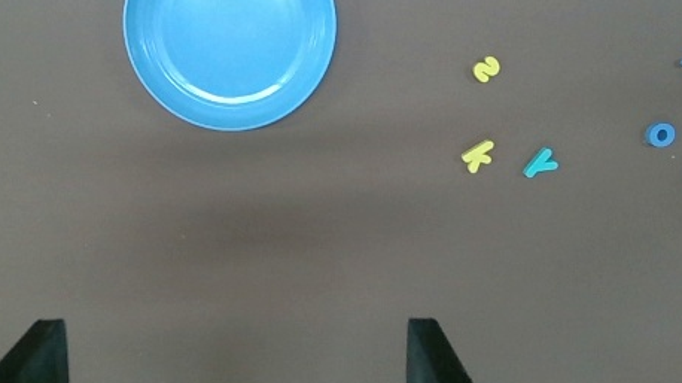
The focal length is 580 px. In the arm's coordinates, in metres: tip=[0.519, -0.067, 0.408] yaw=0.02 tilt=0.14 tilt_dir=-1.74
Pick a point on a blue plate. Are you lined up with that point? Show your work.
Blue plate: at (233, 24)
Where the gripper would land: (275, 84)
Offset right in the image ≈ -0.040 m
Offset up in the image ≈ 0.059 m
Image right, in the arm's axes = (cos(yaw), sin(yaw)) = (cos(0.02), sin(0.02)) = (1.000, 0.020)
Image up, in the arm's axes = (-sin(yaw), cos(yaw)) = (-0.020, 1.000)
Move = offset right × image right + offset up × image up = -0.040 × (1.000, 0.020) + 0.059 × (-0.020, 1.000) = (-0.041, 0.058) m
Goal = tip + move = (0.519, -0.067) + (-0.041, 0.058) = (0.478, -0.009) m
Length of the move = √((-0.041)² + 0.058²) = 0.071 m
Lined up (within 0.02 m)? 0.071 ≥ 0.02, so no
